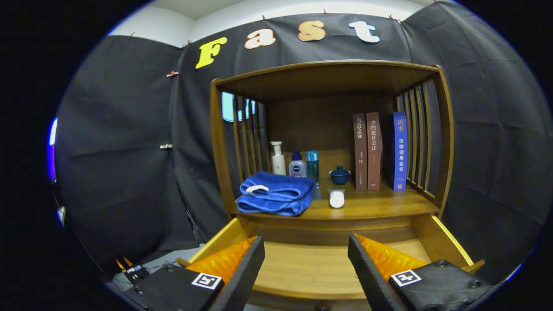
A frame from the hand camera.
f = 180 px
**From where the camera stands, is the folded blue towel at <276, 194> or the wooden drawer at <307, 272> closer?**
The wooden drawer is closest.

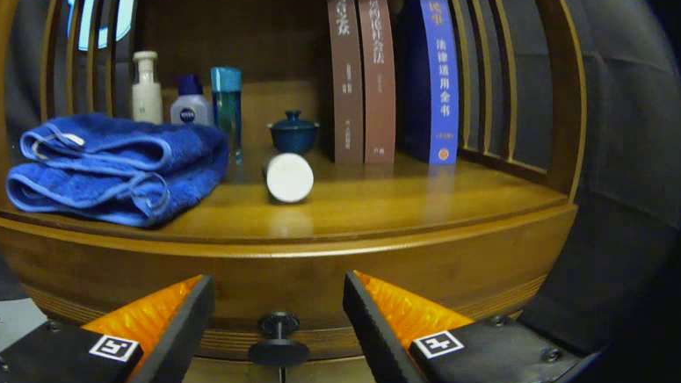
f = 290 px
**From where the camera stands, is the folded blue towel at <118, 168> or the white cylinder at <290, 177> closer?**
The folded blue towel is closest.

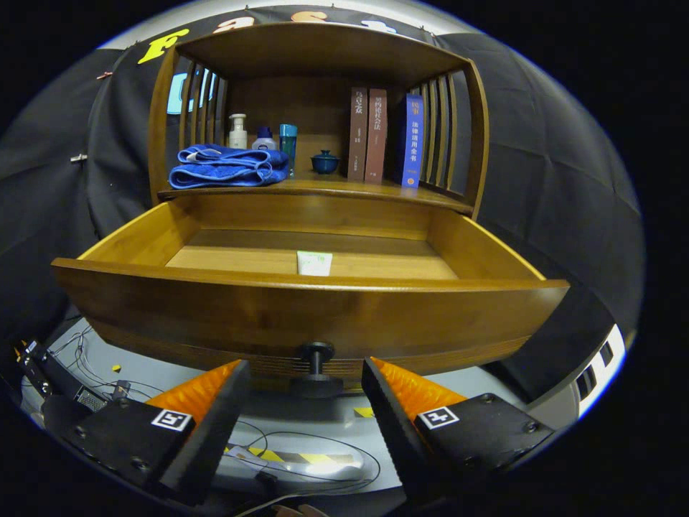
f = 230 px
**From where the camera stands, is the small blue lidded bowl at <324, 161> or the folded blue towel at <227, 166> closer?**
The folded blue towel is closest.

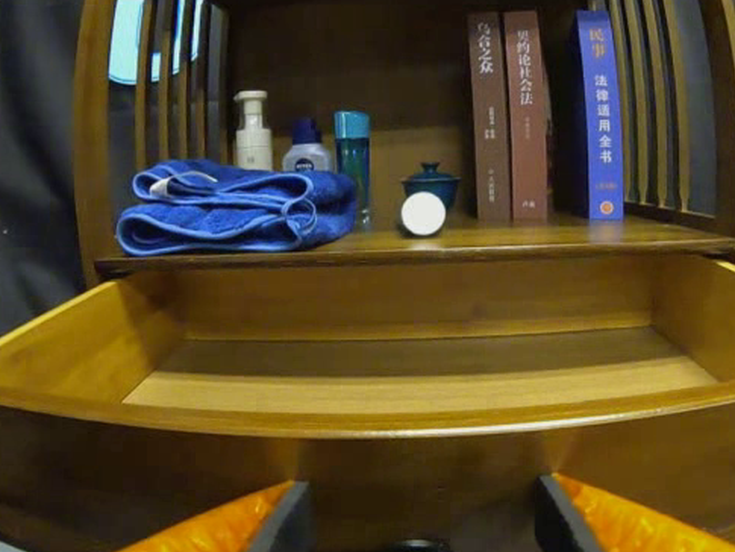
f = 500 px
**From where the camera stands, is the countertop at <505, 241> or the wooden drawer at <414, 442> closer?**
The wooden drawer is closest.

